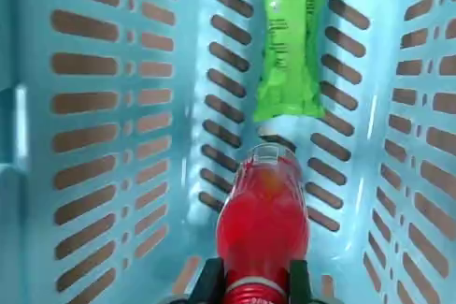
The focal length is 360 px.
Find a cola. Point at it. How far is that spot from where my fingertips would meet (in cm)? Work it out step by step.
Where the fingertips would meet: at (258, 276), depth ≈ 15.6 cm
Cola: at (258, 212), depth ≈ 17.2 cm
Forward = object depth - fingertip depth = 17.2 - 15.6 = 1.6 cm
Right of the fingertips ≈ -0.1 cm
Down from the fingertips ≈ -2.4 cm
Total distance = √(forward² + right² + down²) = √(1.6² + (-0.1)² + (-2.4)²) = 2.9 cm
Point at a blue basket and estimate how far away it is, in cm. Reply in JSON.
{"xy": [20, 203], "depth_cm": 16.0}
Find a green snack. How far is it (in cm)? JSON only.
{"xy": [287, 39], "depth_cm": 25.5}
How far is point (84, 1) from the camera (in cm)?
18.0
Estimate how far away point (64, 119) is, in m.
0.178
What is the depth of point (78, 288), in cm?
20.7
